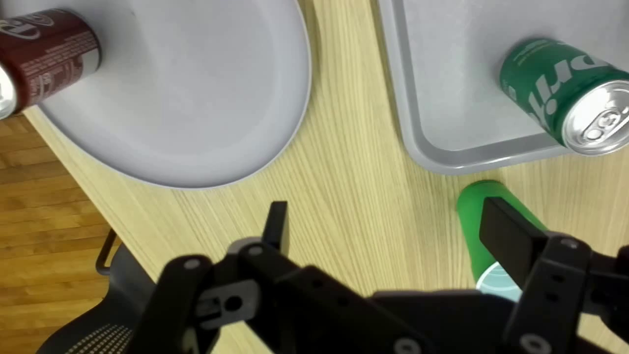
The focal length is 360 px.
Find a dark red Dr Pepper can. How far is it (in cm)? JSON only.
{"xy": [49, 41], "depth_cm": 26.1}
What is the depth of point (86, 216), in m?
1.387
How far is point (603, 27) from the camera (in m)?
0.297
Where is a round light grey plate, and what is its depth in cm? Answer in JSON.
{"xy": [184, 113], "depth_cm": 35.0}
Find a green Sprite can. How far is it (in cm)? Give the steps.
Position in the image: (568, 89)
Edge pixels: (551, 134), (588, 54)
Size in pixels = sqrt((588 - 551)**2 + (134 - 54)**2) = 88 px
Real size ~ 6.1 cm
Distance from the camera = focal length * real size / size in pixels = 360 * 6.1 / 88 = 25.0 cm
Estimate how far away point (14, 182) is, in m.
1.305
